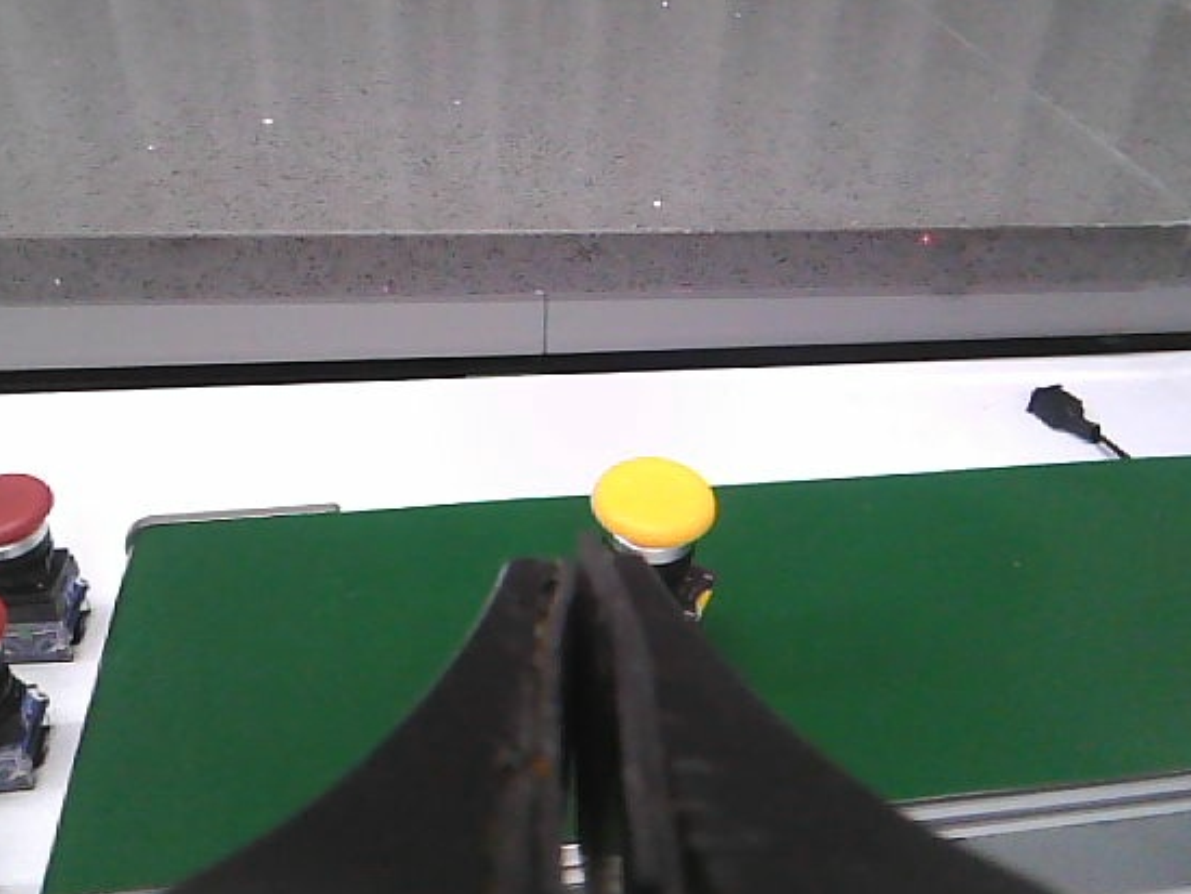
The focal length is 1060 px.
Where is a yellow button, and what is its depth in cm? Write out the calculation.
Pixel: (650, 501)
Edges: (592, 503), (715, 503)
Apparent size = 715 − 592 = 123 px
Real size ≈ 3.7 cm
Depth = focal length × real size ÷ apparent size = 1060 × 3.7 ÷ 123 = 31.9 cm
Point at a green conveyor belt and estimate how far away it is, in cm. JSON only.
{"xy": [1027, 626], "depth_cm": 38.4}
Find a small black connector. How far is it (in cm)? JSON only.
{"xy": [1055, 408], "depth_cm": 60.1}
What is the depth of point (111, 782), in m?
0.317
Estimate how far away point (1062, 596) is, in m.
0.396
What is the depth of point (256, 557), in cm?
39.7
